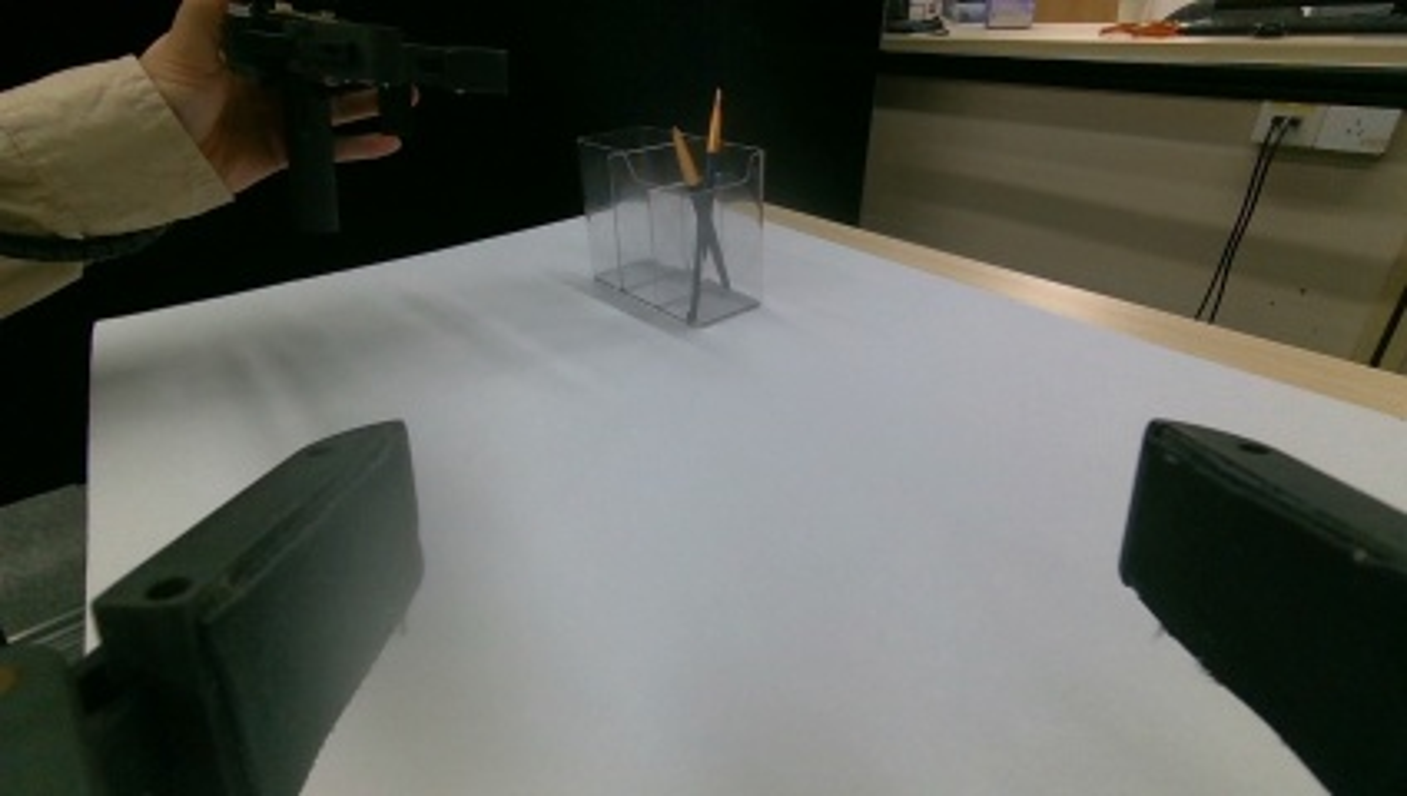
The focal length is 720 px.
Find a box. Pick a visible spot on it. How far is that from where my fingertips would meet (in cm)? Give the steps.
Where the fingertips would meet: at (758, 439), depth ≈ 11.2 cm
Box: at (675, 233), depth ≈ 43.3 cm
Forward = object depth - fingertip depth = 43.3 - 11.2 = 32.1 cm
Right of the fingertips ≈ -2.5 cm
Down from the fingertips ≈ -10.4 cm
Straight-line distance = √(forward² + right² + down²) = √(32.1² + (-2.5)² + (-10.4)²) = 33.8 cm
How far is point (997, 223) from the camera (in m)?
1.651
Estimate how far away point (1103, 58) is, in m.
1.268
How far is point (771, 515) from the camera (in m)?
0.292
